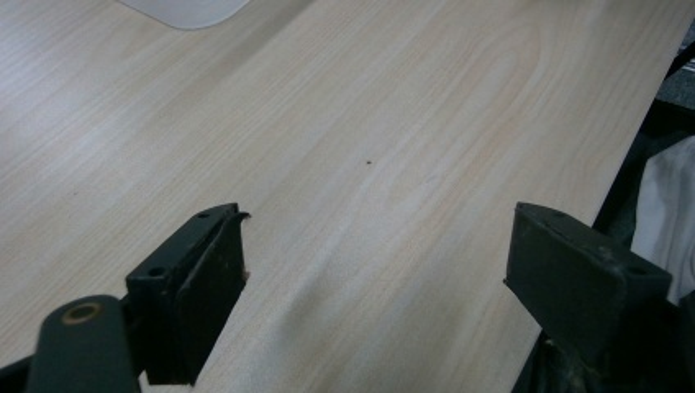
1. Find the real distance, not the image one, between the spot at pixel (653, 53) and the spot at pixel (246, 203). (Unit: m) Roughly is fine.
0.20 metres
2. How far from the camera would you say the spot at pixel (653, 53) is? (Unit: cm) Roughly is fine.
16 centimetres
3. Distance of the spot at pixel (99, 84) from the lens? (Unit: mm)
195 millimetres
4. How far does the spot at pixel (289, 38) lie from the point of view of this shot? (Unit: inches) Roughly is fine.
8 inches
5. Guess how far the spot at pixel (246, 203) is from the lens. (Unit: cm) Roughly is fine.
15 centimetres
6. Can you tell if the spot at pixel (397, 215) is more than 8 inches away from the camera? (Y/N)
N
